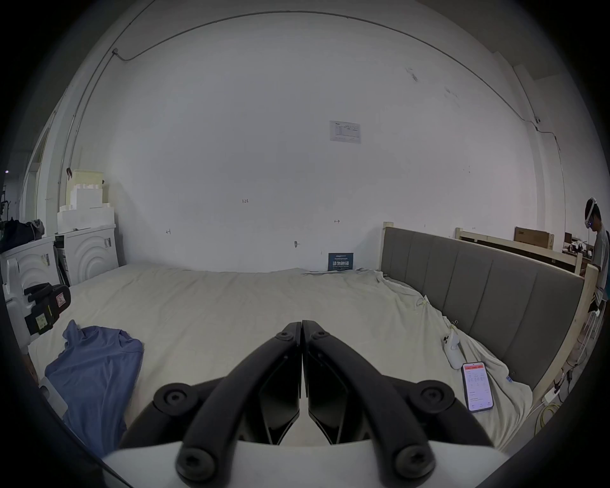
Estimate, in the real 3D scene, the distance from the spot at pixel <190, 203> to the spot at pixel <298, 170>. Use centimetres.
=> 78.3 centimetres
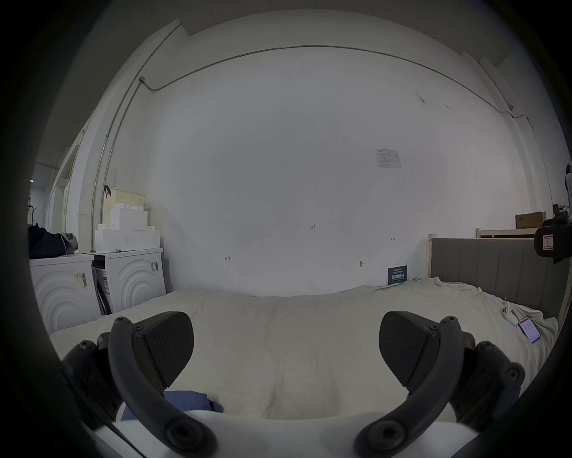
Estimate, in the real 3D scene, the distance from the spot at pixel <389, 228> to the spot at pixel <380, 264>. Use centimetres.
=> 26.9 centimetres
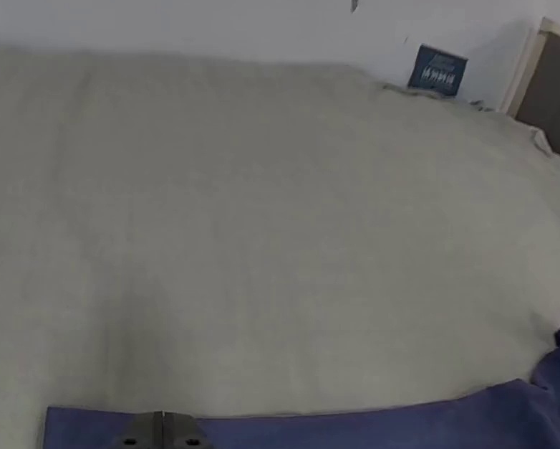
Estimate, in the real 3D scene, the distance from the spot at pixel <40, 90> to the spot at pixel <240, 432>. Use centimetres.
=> 58.1 centimetres
